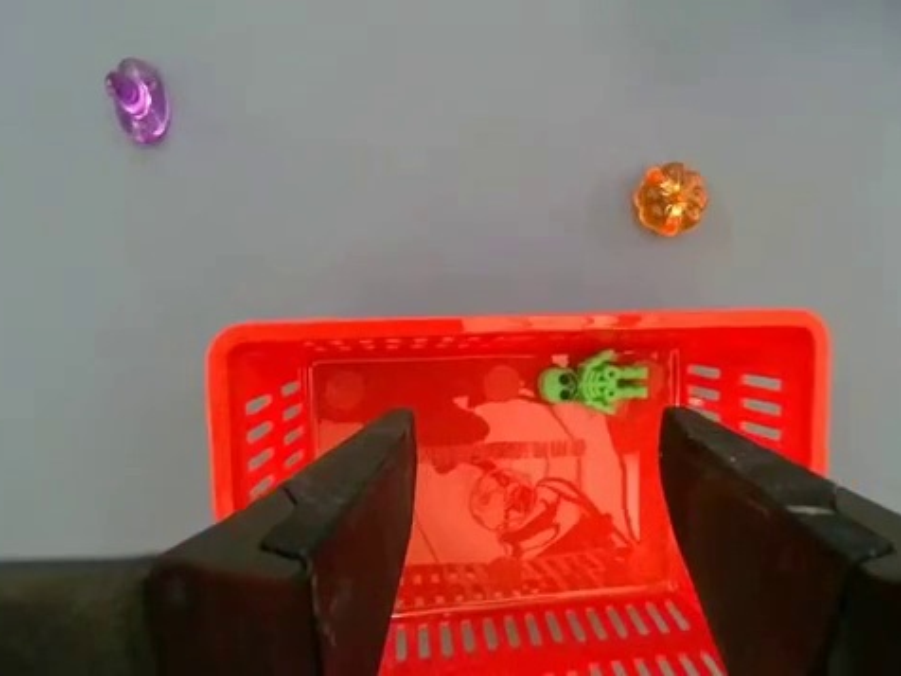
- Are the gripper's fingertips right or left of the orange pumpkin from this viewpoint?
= left
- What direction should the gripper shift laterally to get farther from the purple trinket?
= right
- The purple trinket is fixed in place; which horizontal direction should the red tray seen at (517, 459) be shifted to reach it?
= left
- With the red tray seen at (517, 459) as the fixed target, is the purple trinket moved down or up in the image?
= down
